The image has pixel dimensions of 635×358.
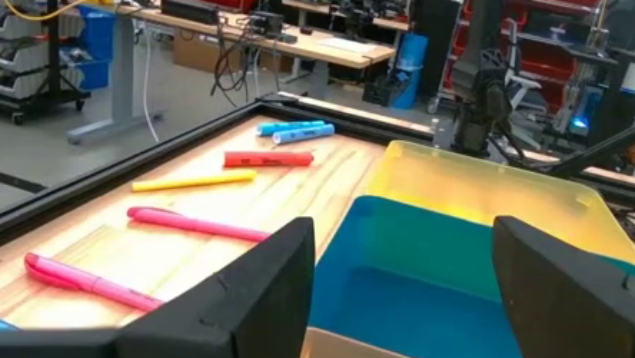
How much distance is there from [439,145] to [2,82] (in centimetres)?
286.3

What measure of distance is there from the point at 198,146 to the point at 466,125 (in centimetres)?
41.0

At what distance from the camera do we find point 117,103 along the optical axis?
111.71 inches

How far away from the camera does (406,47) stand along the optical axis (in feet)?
11.769

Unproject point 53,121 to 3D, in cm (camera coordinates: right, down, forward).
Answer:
(-154.7, -34.7, 287.8)

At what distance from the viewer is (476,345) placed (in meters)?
0.353

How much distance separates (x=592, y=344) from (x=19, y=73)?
3.201 m

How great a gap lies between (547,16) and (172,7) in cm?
276.0

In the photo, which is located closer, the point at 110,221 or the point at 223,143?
the point at 110,221

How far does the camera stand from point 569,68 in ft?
10.944

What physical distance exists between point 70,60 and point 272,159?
2.953 meters

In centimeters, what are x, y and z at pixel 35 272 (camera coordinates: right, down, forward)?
(-20.4, 6.8, 36.1)

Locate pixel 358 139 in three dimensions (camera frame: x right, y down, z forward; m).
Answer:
(0.070, -0.067, 0.775)

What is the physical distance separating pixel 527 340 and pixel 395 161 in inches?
20.27

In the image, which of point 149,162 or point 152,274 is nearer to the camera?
point 152,274

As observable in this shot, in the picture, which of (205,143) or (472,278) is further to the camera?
(205,143)

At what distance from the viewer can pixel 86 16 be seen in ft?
10.444

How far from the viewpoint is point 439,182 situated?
1.974 ft

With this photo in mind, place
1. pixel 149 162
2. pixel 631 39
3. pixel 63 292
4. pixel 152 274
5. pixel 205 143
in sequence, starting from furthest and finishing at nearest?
pixel 631 39 → pixel 205 143 → pixel 149 162 → pixel 152 274 → pixel 63 292

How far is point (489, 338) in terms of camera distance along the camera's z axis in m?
0.363

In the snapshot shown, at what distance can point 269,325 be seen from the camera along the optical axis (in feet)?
0.240

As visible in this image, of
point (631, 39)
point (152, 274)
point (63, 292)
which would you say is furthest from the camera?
point (631, 39)

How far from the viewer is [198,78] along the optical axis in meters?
4.088
